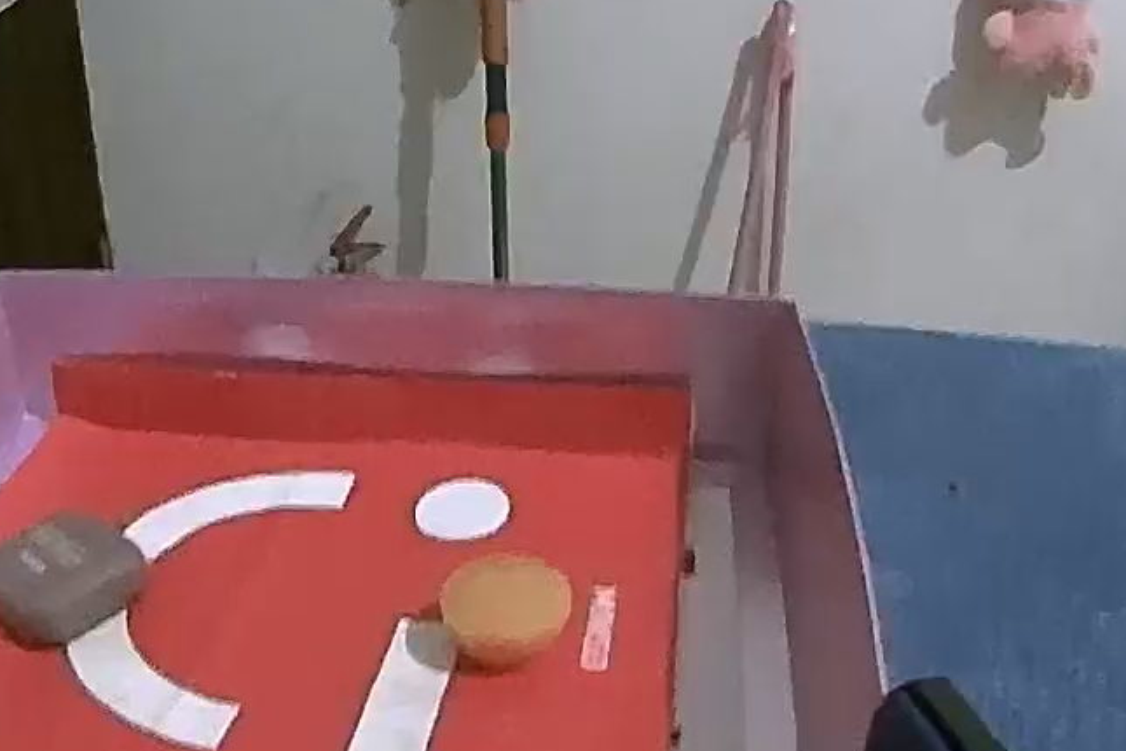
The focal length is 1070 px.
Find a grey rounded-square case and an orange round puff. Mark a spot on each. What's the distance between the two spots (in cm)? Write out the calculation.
Grey rounded-square case: at (54, 577), depth ≈ 31.7 cm
Orange round puff: at (503, 610), depth ≈ 29.9 cm
Offset in the image plane ≈ 13.8 cm
Depth offset = 31.7 − 29.9 = 1.8 cm
Distance = √(offset in the image plane² + depth offset²) = √(13.8² + 1.8²) = 13.9 cm
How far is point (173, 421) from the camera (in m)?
0.419
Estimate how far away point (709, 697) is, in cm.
28.5
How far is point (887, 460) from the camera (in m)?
0.388
